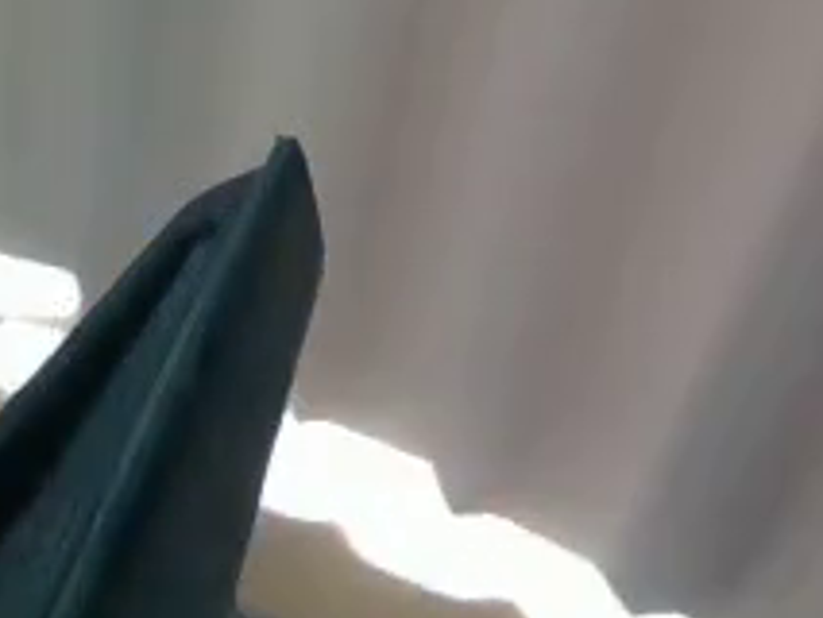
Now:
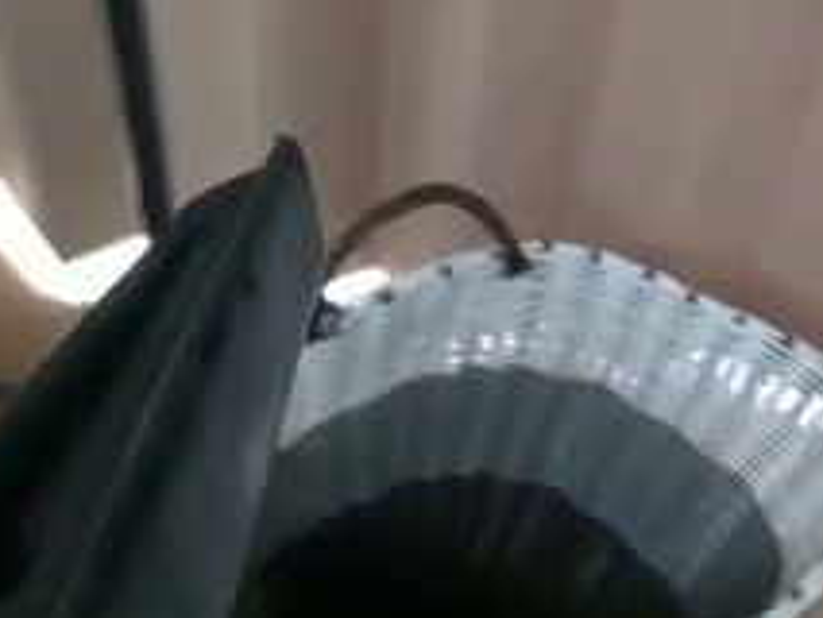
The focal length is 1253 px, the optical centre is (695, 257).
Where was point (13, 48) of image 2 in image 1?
[501, 315]
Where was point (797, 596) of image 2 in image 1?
out of view
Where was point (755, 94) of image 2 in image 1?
out of view
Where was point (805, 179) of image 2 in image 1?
out of view
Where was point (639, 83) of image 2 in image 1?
out of view
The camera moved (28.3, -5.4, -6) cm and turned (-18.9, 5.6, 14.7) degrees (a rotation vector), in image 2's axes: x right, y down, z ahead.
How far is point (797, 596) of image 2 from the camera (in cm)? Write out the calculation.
In image 1: out of view, so can't triangulate
Depth by eye ≈ 71.6 cm
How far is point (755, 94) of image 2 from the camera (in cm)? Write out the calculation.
In image 1: out of view, so can't triangulate
Depth by eye ≈ 102.0 cm
